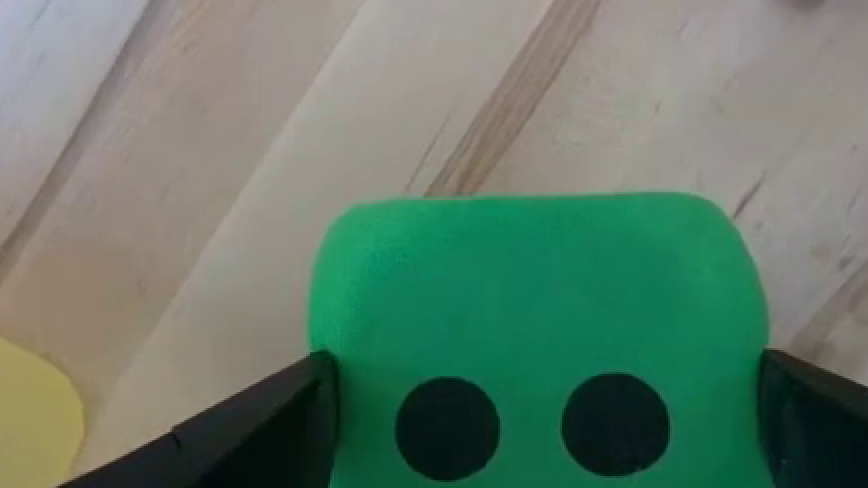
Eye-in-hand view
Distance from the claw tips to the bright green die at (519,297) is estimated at 1.6cm.
